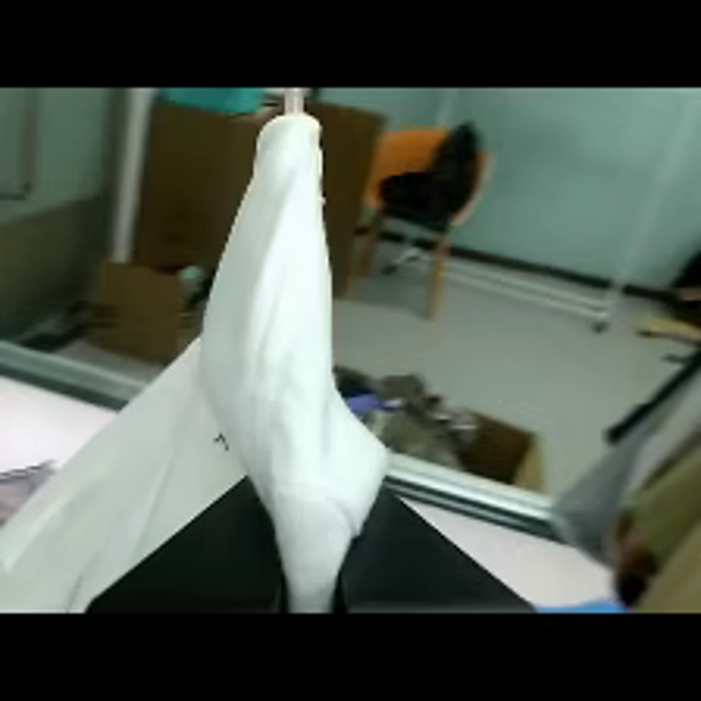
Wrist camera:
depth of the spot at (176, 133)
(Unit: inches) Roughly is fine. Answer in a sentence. Relative to the camera, the spot at (176, 133) sits at a depth of 105 in.
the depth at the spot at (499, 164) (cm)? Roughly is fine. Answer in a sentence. Measured from the camera, the spot at (499, 164) is 430 cm away.
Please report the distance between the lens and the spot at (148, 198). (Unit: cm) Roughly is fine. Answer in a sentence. The estimated depth of the spot at (148, 198) from the camera is 277 cm.
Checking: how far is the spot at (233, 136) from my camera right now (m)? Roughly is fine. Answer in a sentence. The spot at (233, 136) appears at a camera distance of 2.66 m.
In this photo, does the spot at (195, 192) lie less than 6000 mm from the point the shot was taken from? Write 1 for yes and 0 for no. 1
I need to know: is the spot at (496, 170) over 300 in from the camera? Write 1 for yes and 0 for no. 0
